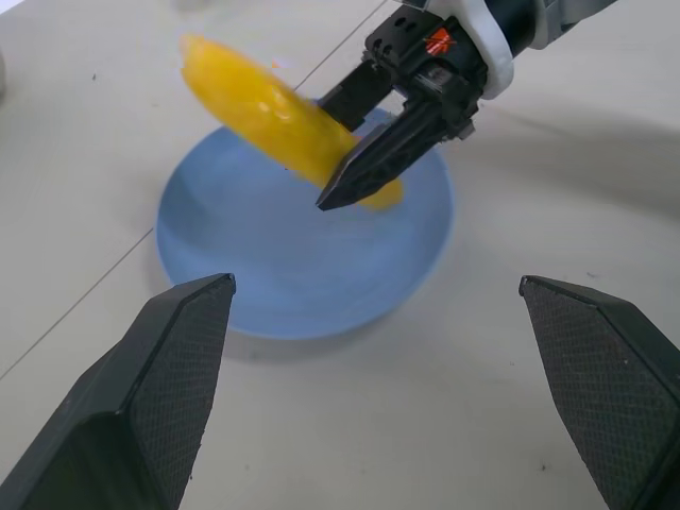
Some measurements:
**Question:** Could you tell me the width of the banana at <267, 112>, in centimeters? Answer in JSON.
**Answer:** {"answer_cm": 3.2}

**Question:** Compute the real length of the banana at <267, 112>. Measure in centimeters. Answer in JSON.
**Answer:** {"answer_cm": 8.9}

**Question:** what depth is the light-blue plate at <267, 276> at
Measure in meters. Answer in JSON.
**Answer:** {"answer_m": 0.256}

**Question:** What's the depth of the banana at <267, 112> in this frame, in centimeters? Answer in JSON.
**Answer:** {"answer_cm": 19.1}

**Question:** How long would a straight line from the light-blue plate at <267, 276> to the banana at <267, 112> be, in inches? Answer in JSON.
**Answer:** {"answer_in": 4.0}

